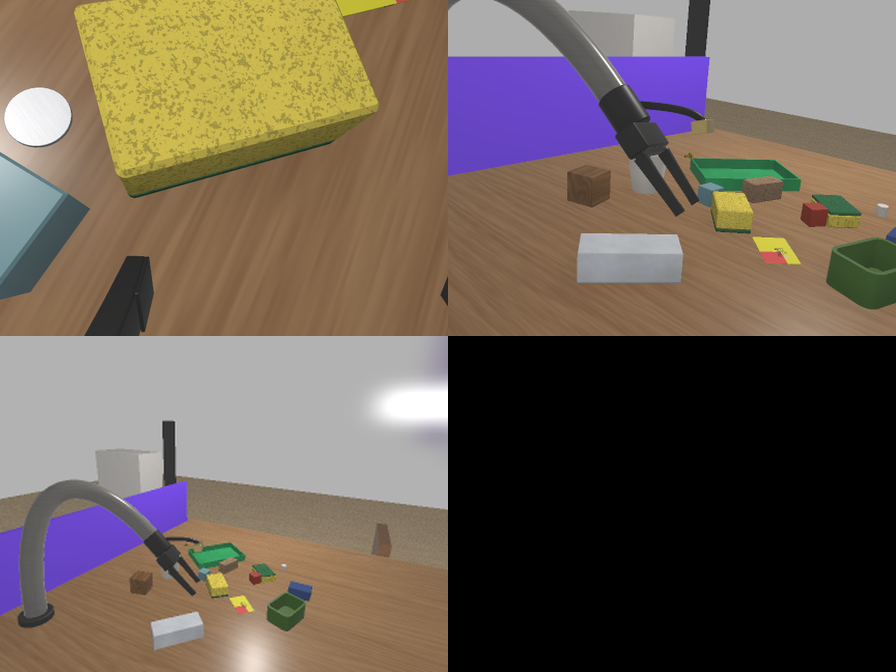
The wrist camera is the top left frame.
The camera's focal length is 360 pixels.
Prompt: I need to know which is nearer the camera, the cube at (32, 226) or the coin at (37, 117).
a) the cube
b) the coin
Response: a) the cube

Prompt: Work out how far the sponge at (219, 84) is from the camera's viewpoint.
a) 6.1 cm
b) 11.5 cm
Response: b) 11.5 cm

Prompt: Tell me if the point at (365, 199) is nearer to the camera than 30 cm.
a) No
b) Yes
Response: b) Yes

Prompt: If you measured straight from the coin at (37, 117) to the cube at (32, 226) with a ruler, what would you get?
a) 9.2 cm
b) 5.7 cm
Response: b) 5.7 cm

